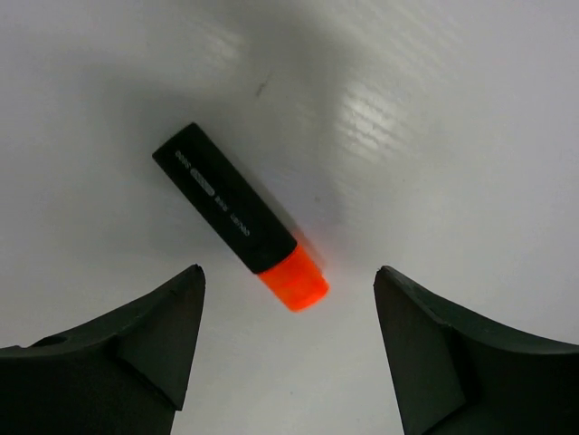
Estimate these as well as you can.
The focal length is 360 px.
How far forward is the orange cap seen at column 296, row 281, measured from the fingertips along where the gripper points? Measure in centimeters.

~1.1cm

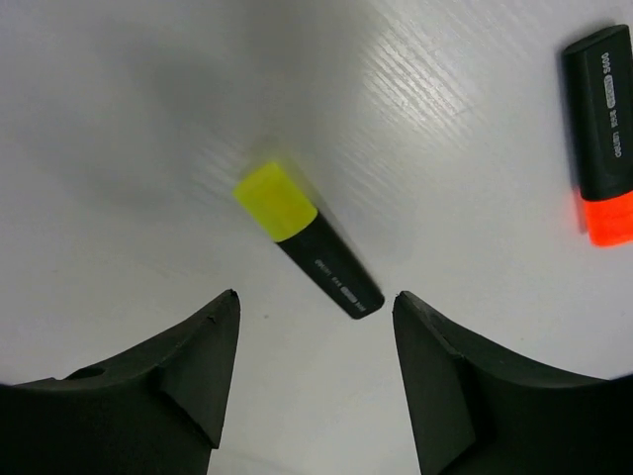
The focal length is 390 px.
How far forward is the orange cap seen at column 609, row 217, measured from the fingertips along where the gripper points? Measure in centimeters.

~5.1cm

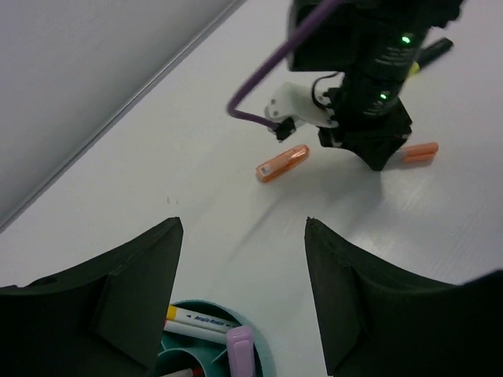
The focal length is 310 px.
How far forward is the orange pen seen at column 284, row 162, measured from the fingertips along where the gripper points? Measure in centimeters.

~23.7cm

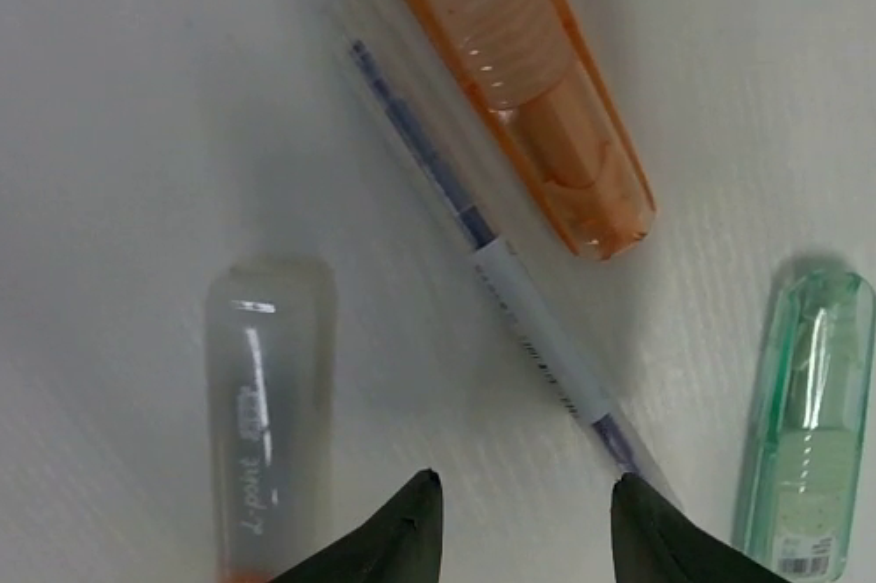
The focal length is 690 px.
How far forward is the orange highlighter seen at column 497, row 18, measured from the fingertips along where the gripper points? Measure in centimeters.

~5.0cm

